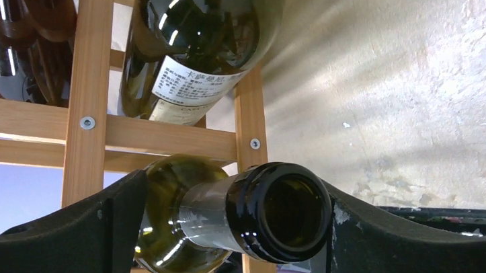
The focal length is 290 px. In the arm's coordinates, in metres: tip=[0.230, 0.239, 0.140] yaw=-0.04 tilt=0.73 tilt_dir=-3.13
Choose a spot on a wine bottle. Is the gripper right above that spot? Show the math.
Wine bottle: at (203, 27)
Where the gripper would land: (220, 175)
Error right in the picture ≈ -0.033 m
Error up in the picture ≈ 0.057 m
Picture right, in the arm's axes = (cos(yaw), sin(yaw)) = (cos(-0.04), sin(-0.04)) = (0.999, -0.040)
Picture up, in the arm's axes = (-sin(yaw), cos(yaw)) = (0.040, 0.999)
Move = error right × picture right + error up × picture up = -0.033 × (0.999, -0.040) + 0.057 × (0.040, 0.999) = (-0.031, 0.058) m
Goal = tip + move = (0.230, 0.239) + (-0.031, 0.058) = (0.199, 0.297) m
Length of the move = √((-0.031)² + 0.058²) = 0.066 m
Lined up (within 0.02 m)? 0.066 ≥ 0.02, so no
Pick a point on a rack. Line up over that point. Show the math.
Rack: at (41, 140)
Where the gripper would land: (220, 175)
Error right in the picture ≈ -0.091 m
Error up in the picture ≈ -0.002 m
Picture right, in the arm's axes = (cos(yaw), sin(yaw)) = (cos(-0.04), sin(-0.04)) = (0.999, -0.040)
Picture up, in the arm's axes = (-sin(yaw), cos(yaw)) = (0.040, 0.999)
Move = error right × picture right + error up × picture up = -0.091 × (0.999, -0.040) + (-0.002) × (0.040, 0.999) = (-0.091, 0.002) m
Goal = tip + move = (0.230, 0.239) + (-0.091, 0.002) = (0.139, 0.241) m
Length of the move = √((-0.091)² + 0.002²) = 0.091 m
Lined up before the move (within 0.02 m)? 0.091 ≥ 0.02, so no
